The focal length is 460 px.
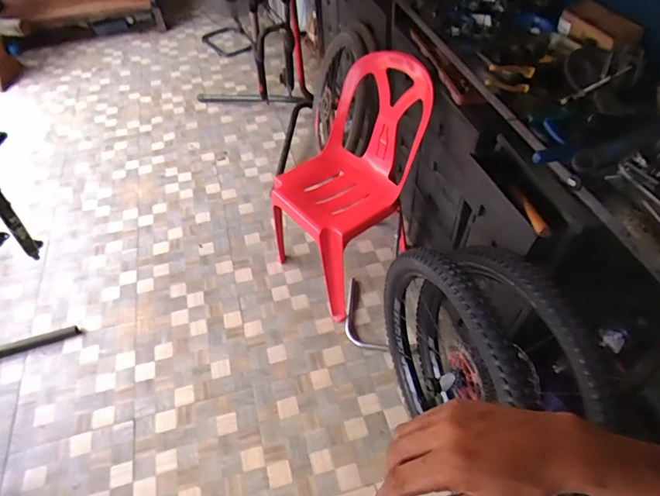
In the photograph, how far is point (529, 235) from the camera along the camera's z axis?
3.358 ft

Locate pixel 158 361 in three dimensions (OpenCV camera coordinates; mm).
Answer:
(-629, 416, 1683)

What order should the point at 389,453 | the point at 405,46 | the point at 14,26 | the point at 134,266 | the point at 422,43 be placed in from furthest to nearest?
the point at 134,266, the point at 405,46, the point at 422,43, the point at 14,26, the point at 389,453

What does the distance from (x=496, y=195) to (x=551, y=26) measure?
0.635 meters

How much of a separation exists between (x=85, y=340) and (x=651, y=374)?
1.761m

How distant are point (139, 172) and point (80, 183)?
0.291 m

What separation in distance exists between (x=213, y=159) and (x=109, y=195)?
1.797 feet

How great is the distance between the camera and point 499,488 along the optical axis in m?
0.320

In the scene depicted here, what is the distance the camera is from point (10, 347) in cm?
172.2

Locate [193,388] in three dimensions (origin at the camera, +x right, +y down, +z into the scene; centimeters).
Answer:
(-47.6, 48.9, 159.6)

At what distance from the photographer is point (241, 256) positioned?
202.5cm

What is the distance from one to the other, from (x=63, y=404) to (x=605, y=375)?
1.641m

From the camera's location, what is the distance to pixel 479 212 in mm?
1233

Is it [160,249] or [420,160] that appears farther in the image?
[160,249]

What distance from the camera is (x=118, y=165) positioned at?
95.99 inches

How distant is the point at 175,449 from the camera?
4.819 ft

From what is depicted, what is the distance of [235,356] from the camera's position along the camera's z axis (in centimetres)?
166.5

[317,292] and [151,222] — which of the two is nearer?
[317,292]

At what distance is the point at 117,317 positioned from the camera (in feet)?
5.939

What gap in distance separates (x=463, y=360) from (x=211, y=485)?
0.848 meters

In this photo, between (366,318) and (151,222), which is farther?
(151,222)

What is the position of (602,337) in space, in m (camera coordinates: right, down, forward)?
(0.812, 0.267, 1.369)

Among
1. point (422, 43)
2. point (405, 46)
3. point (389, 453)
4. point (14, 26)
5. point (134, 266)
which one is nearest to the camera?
point (389, 453)
